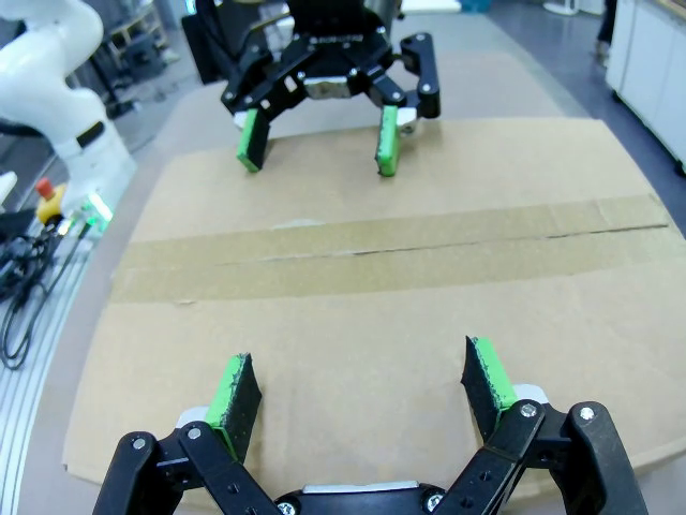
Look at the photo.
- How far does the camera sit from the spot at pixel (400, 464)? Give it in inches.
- ~5in
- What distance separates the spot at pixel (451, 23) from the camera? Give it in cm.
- ~284cm
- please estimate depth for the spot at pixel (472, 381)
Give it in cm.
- ~13cm
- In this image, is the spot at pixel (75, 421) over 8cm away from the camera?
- yes
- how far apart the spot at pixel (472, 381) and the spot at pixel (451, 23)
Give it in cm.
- ~355cm
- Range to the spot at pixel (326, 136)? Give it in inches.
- ~11in
